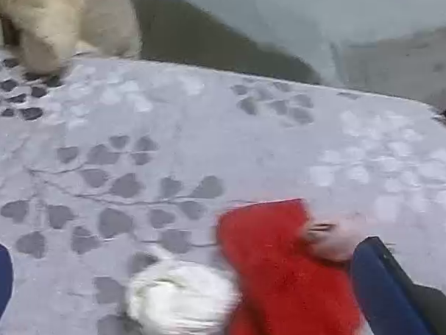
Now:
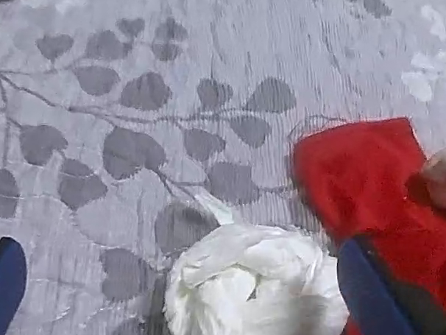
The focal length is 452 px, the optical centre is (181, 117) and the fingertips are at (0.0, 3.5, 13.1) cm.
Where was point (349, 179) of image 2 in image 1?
[250, 239]
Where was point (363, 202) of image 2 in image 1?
[257, 252]
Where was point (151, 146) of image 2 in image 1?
[127, 220]
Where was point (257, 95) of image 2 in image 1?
[199, 187]
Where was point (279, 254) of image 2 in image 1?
[190, 274]
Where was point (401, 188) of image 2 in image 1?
[287, 244]
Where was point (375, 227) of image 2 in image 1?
[263, 267]
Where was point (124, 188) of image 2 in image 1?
[110, 243]
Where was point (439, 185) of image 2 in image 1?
[308, 241]
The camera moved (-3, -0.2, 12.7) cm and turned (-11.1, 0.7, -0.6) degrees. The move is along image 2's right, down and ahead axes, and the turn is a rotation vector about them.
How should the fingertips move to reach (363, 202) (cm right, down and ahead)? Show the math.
In image 1: (257, 252)
Lens distortion: too large to triangulate
Depth by eye ≈ 17.8 cm
Right of the camera ≈ 7.7 cm
Down from the camera ≈ 3.6 cm
From the fingertips = (right, down, depth) - fingertips = (7.7, 3.6, 17.8) - (0.0, 3.5, 13.1) = (7.7, 0.1, 4.7) cm
Would closing now pinch that exact spot? no
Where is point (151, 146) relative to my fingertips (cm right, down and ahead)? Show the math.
In image 1: (127, 220)
Lens distortion: small
Without the rotation = (127, 220) rotated by (11.1, -0.7, 0.6) degrees = (122, 130)
Shift in x = 122 - 151 = -29 px
Pixels from centre = 122 - 181 = -59 px
Depth = (focal length · move right - pixels from centre · move ahead) / shift = (452 · (-3) - (-59) · 12.7) / (-29) = (-1356 - (-749.3)) / (-29) = -606.7 / (-29) = 20.9 cm
Right of the camera = (x - centre x) · depth / focal length = (151 - 181) · 20.9 / 452 = -1.4 cm
Down from the camera = (y - centre y) · depth / focal length = (146 - 117) · 20.9 / 452 = 1.3 cm
From the fingertips = (right, down, depth) - fingertips = (-1.4, 1.3, 20.9) - (0.0, 3.5, 13.1) = (-1.4, -2.2, 7.8) cm
Would closing now pinch that exact spot? no
